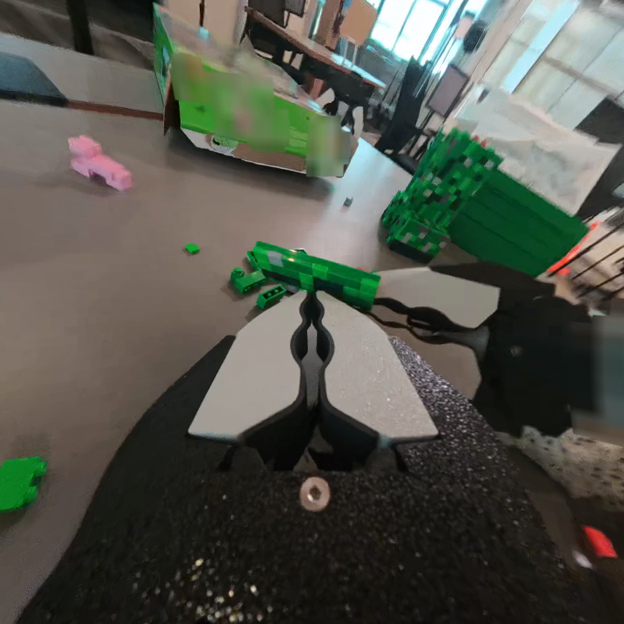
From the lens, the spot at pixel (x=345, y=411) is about 6.9 centimetres away.
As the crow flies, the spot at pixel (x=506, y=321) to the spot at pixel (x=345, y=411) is 12.8 centimetres.
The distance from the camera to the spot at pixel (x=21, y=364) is 12.4 centimetres.
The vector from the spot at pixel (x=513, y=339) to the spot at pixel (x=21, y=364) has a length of 25.0 centimetres.
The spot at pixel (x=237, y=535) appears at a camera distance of 4.4 centimetres.
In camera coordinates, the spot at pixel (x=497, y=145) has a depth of 46.5 centimetres.
